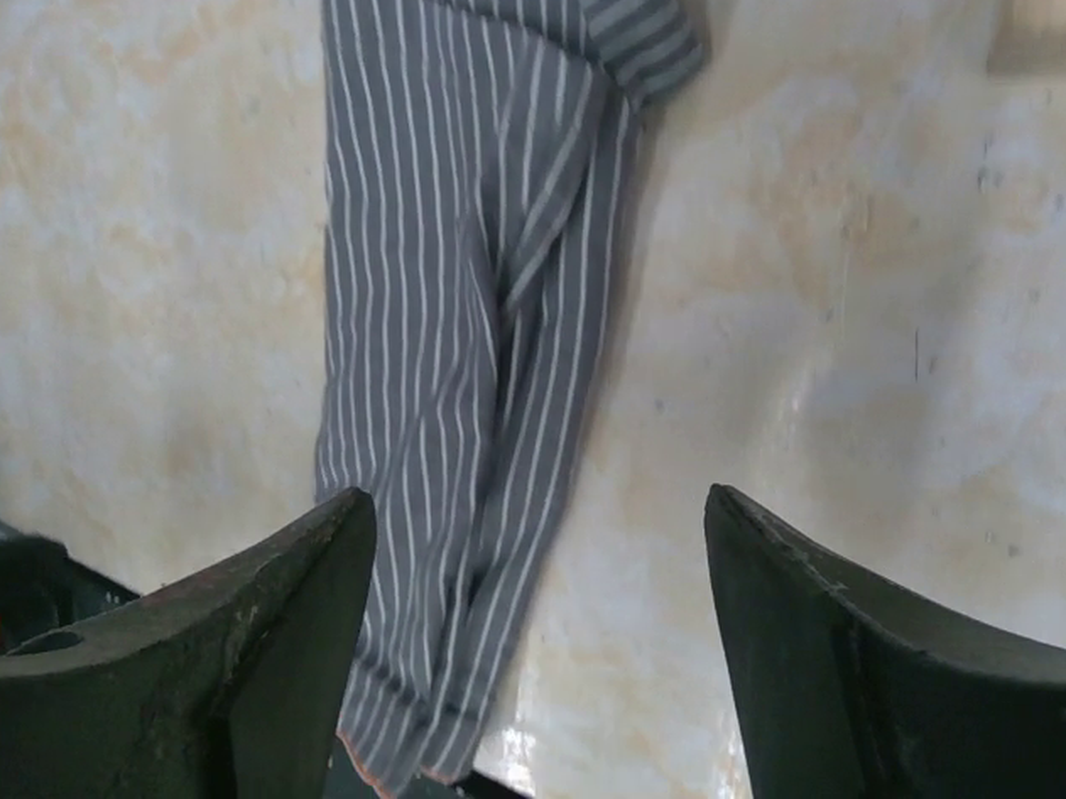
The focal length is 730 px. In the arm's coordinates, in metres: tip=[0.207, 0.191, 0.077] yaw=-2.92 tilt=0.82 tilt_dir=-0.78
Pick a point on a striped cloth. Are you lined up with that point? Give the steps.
Striped cloth: pixel (492, 81)
Spot straight below the gripper: (660, 432)
Error right in the picture ≈ -0.035 m
Error up in the picture ≈ 0.090 m
Picture right, in the arm's axes = (cos(yaw), sin(yaw)) = (cos(-2.92), sin(-2.92)) = (-0.976, -0.220)
Picture up, in the arm's axes = (-sin(yaw), cos(yaw)) = (0.220, -0.976)
Move = error right × picture right + error up × picture up = -0.035 × (-0.976, -0.220) + 0.090 × (0.220, -0.976) = (0.054, -0.080) m
Goal = tip + move = (0.207, 0.191) + (0.054, -0.080) = (0.261, 0.111) m
Length of the move = √(0.054² + (-0.080)²) = 0.097 m
Lined up (within 0.02 m)? 0.097 ≥ 0.02, so no
